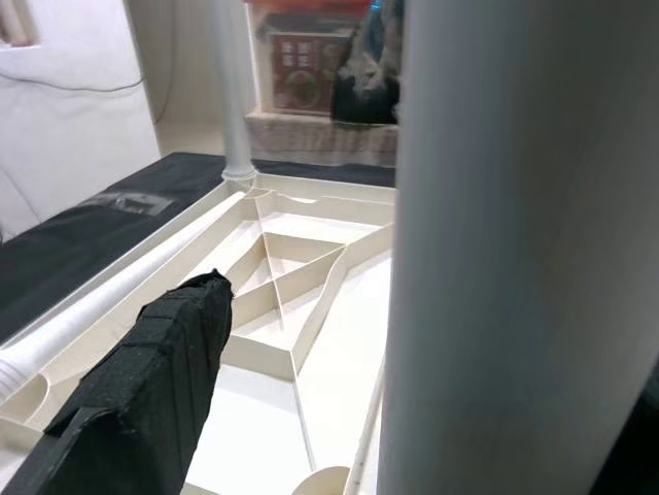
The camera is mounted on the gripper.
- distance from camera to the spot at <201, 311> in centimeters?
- 8.4 cm
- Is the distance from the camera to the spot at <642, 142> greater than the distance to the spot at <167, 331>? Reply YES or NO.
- NO
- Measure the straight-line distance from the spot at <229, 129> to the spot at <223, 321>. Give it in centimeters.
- 44.9 cm
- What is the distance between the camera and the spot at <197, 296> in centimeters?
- 8.8 cm
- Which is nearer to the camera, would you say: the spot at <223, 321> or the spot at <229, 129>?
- the spot at <223, 321>
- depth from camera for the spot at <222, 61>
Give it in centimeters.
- 48.9 cm
